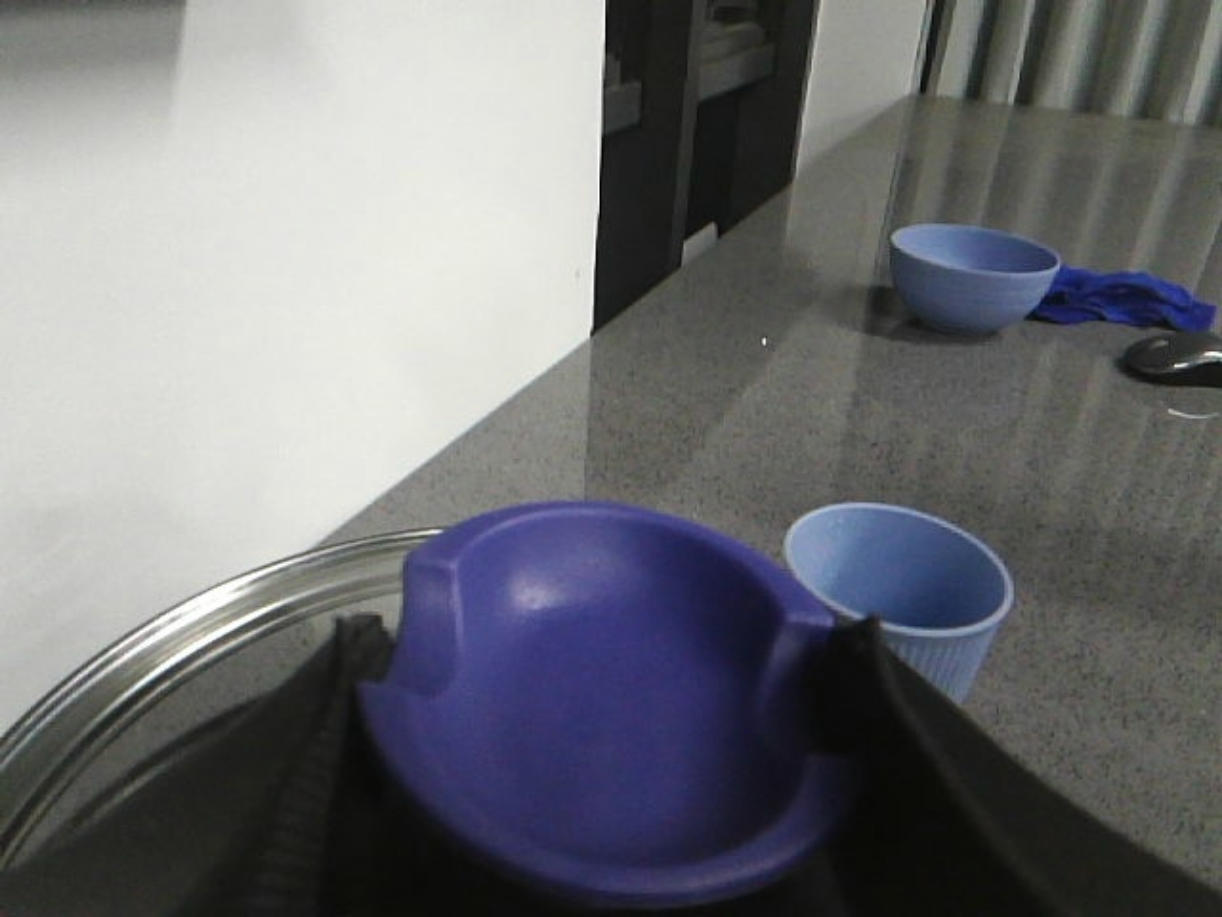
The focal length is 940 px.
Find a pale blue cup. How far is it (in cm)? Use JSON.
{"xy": [892, 564], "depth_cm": 39.1}
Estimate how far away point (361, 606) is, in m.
0.224
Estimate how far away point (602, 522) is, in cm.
13.9
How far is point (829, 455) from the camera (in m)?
0.644
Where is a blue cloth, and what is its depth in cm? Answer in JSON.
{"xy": [1131, 297], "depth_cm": 90.1}
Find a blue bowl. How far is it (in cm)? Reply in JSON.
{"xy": [969, 277], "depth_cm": 79.8}
